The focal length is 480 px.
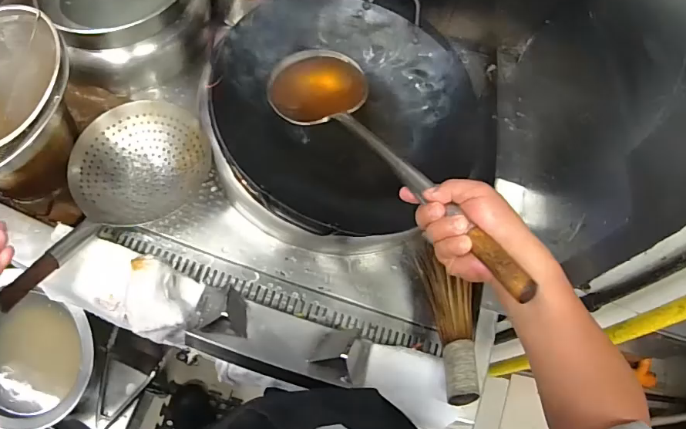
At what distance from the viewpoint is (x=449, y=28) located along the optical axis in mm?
929

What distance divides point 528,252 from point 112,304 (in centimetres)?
51.8

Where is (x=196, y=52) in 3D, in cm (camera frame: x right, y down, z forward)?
(-27.2, -30.9, 83.6)

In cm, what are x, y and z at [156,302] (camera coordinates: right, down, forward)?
(-23.7, 11.7, 57.4)

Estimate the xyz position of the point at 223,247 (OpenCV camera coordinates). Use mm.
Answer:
(-190, 54, 744)

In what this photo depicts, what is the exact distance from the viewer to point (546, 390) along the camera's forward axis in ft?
1.306

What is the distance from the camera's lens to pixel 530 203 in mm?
788

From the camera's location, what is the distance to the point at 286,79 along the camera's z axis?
663 mm

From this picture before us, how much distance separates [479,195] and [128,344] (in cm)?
129.7

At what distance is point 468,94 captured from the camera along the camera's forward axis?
0.807 metres

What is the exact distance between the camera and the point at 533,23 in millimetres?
857

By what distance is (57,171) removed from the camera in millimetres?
639

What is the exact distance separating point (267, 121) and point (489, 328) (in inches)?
18.83

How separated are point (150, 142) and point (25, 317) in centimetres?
44.1

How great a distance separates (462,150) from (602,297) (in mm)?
362

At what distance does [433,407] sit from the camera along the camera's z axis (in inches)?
25.70

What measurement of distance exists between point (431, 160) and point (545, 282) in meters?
0.424

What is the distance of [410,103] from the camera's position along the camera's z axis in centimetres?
80.4
